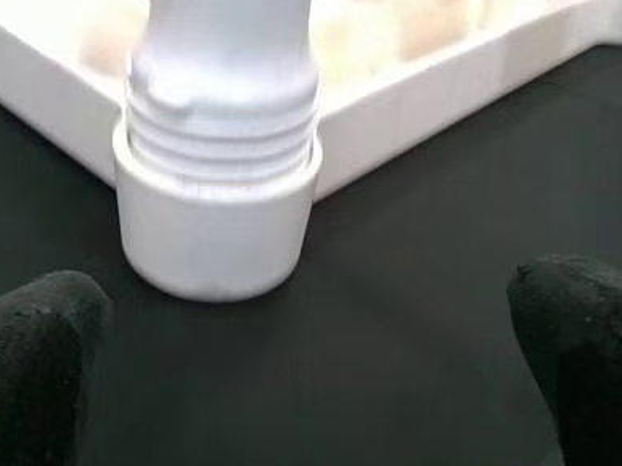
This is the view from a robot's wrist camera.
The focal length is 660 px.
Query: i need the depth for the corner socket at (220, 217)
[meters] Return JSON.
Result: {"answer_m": 0.150}
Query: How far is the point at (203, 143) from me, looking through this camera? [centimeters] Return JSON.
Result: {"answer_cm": 14.2}
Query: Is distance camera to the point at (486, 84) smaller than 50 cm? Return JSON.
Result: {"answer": true}
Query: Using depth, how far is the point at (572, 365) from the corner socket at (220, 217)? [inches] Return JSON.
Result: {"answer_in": 3.4}
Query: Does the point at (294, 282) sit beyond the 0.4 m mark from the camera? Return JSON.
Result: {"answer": false}
